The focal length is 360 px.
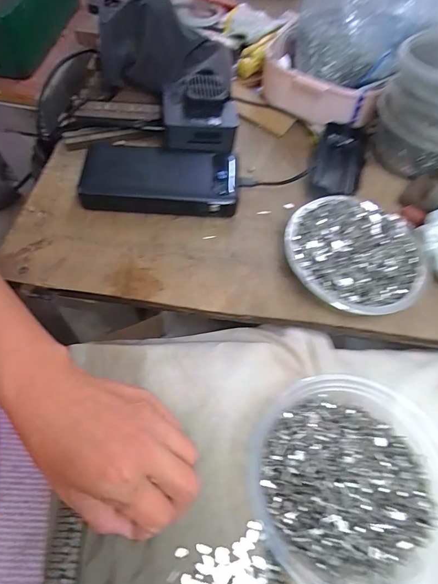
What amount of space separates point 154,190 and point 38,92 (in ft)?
1.00

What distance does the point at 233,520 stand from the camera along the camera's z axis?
263mm

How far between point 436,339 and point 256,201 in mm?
205

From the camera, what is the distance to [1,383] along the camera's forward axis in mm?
220

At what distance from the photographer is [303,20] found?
0.41 m

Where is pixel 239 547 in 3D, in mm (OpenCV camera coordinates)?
(13, 173, 255)

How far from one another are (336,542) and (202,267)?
0.722 feet

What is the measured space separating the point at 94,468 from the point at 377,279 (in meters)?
0.26

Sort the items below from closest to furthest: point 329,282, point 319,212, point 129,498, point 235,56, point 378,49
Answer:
point 129,498 < point 329,282 < point 319,212 < point 378,49 < point 235,56

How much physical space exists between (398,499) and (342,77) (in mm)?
405

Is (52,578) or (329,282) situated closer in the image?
(52,578)

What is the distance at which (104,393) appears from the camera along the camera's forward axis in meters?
0.24

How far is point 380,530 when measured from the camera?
241mm

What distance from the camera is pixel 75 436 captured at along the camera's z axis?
209mm

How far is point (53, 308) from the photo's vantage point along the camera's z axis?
0.34 metres

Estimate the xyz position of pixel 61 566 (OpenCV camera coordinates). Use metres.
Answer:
(-0.099, 0.172, 0.233)

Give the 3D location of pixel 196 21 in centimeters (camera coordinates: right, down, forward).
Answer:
(-3.3, -38.4, 49.1)

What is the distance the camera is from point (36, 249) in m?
0.32

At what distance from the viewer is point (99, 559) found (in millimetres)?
243

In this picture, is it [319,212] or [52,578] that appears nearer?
[52,578]

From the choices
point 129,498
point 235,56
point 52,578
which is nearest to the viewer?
point 129,498

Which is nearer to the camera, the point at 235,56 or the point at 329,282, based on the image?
the point at 329,282

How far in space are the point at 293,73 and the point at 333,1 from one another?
3.16 inches
